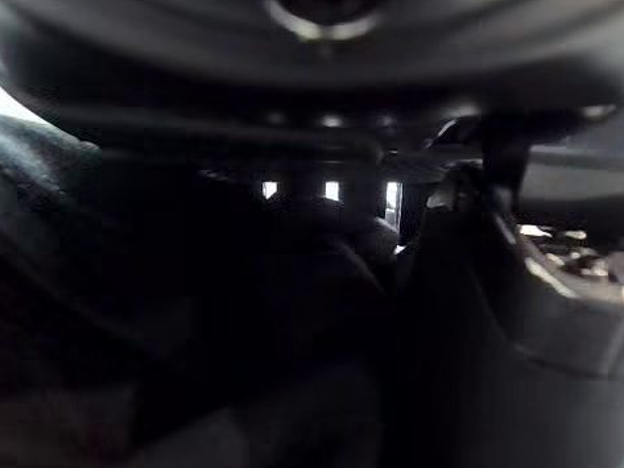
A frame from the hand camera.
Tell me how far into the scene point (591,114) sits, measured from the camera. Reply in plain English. The distance between the lens and point (591,114) is 53 millimeters.
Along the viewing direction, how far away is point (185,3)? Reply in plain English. The photo places point (185,3) at a depth of 44 millimeters.
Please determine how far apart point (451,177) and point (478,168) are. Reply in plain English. The distance from point (451,177) to point (478,168) is 4 millimeters.
